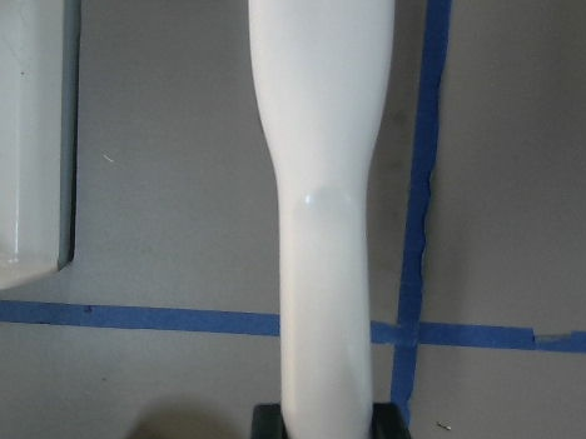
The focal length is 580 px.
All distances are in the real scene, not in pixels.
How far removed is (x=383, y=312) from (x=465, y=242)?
0.045m

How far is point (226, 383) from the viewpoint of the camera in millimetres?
254

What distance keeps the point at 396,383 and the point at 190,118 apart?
0.472 feet

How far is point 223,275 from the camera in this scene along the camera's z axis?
0.247 m

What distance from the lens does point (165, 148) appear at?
0.239 m

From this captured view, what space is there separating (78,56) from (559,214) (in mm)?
209

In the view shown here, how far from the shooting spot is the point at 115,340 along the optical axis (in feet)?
0.827

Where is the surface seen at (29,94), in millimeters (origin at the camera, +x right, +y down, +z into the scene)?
(-106, -51, 233)

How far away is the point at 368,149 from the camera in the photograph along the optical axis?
16.2 cm

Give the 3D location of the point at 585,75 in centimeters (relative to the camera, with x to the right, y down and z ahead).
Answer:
(11.7, -5.8, 23.4)

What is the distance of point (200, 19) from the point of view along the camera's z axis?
0.759 ft

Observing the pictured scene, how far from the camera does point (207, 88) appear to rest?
0.236m

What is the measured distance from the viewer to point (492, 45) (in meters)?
0.233

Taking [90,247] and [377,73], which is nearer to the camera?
[377,73]

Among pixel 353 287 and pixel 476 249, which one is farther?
pixel 476 249

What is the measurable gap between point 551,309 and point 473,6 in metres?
0.130

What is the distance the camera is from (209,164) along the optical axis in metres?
0.240

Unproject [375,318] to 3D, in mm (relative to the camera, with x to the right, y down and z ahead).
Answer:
(35, 43, 249)

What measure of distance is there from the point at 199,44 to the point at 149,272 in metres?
0.097

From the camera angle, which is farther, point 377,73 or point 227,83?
point 227,83

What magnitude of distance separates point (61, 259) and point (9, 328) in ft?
0.133
